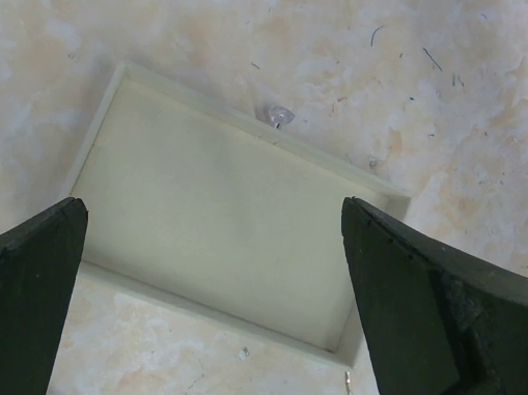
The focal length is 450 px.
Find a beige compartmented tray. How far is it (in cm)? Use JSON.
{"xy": [212, 196], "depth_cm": 31.3}
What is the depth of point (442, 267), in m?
0.086
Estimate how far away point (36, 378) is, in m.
0.109
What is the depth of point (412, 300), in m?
0.096
